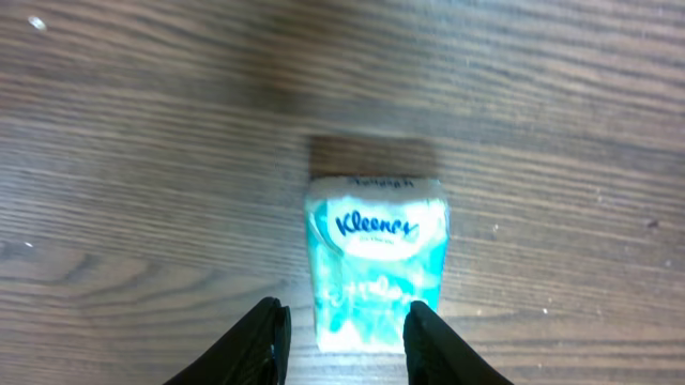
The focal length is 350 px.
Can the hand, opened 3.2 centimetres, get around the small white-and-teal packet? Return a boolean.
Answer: false
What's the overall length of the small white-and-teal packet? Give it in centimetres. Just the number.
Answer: 7.1
